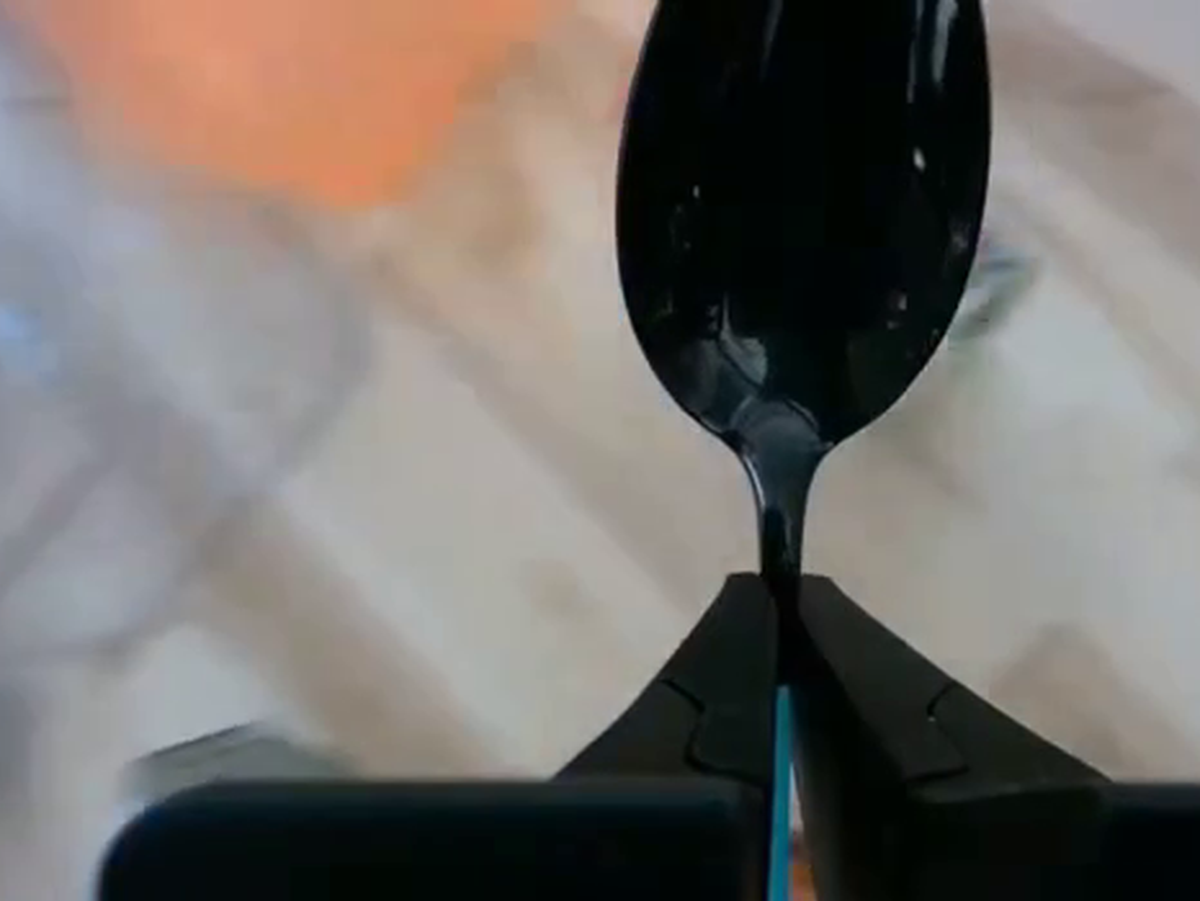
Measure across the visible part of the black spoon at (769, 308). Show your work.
Real size ≈ 4.0 cm
Opposite edges: (629, 308), (954, 308)
Size in pixels = 954 - 629 = 325 px
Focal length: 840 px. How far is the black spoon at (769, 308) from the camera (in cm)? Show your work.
Depth = focal length × real size / size in pixels = 840 × 4.0 / 325 = 10.3 cm
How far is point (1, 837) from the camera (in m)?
0.28
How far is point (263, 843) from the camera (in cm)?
3.5
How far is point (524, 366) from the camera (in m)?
0.25
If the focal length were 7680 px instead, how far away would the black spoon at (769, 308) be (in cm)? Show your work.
Depth = focal length × real size / size in pixels = 7680 × 4.0 / 325 = 94.5 cm
